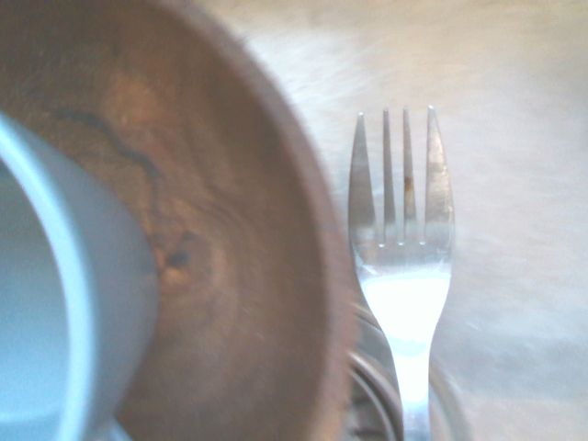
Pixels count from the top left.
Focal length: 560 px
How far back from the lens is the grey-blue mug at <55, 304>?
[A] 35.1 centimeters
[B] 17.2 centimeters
[B] 17.2 centimeters
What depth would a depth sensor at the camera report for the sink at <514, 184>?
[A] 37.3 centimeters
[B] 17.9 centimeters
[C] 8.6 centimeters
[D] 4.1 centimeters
[B] 17.9 centimeters
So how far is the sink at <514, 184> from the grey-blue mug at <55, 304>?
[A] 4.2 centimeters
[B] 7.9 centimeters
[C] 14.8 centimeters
[C] 14.8 centimeters
